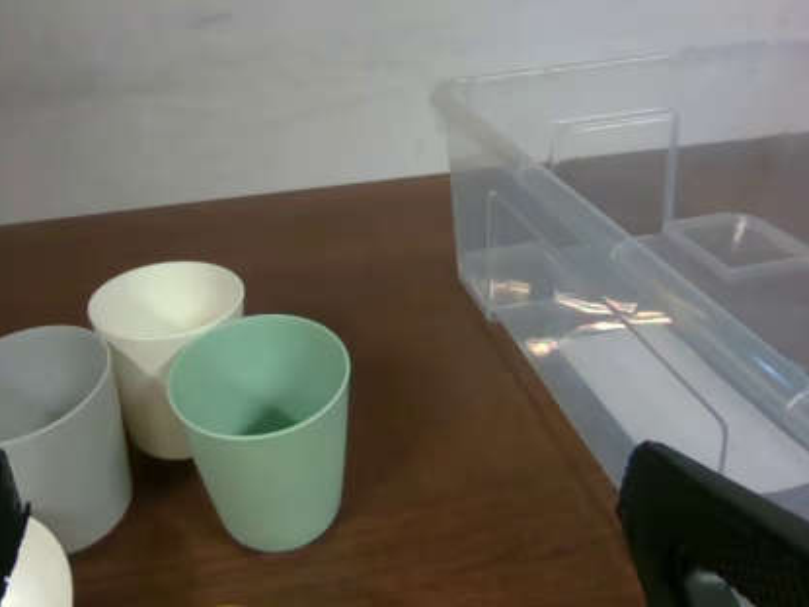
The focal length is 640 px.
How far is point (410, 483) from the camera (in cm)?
31.1
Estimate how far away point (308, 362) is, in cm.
29.7
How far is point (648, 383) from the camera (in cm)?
34.9
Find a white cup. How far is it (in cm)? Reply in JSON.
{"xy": [24, 399], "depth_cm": 30.4}
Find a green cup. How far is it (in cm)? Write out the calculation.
Location: (262, 371)
Edges: (234, 320), (323, 532)
Size in pixels = sqrt((323 - 234)**2 + (532 - 320)**2) = 230 px
Physical size ~ 10.2 cm
Depth = focal length * physical size / size in pixels = 640 * 10.2 / 230 = 28.4 cm
